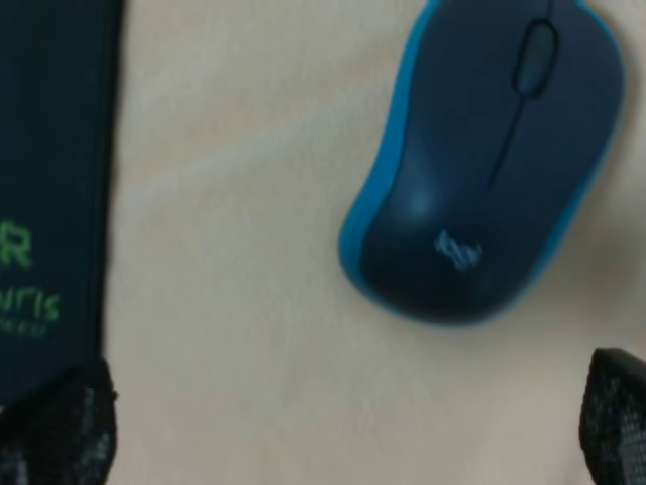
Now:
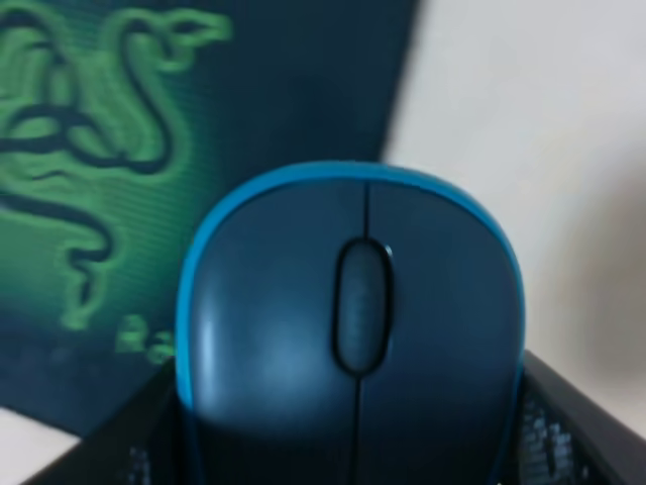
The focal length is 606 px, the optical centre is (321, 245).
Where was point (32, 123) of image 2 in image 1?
out of view
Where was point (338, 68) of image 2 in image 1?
out of view
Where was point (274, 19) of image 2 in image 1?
out of view
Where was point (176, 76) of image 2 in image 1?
out of view
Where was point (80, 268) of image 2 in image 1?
out of view
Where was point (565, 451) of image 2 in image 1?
on the gripper
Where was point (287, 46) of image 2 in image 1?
out of view
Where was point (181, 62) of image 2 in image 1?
out of view
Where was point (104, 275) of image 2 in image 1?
out of view
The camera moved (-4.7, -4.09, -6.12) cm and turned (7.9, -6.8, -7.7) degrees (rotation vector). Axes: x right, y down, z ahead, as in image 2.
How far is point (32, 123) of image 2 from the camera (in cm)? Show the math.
Match in image 1: out of view, so can't triangulate
Estimated depth ≈ 27.1 cm
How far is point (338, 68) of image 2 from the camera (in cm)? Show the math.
Match in image 1: out of view, so can't triangulate
Estimated depth ≈ 24.1 cm
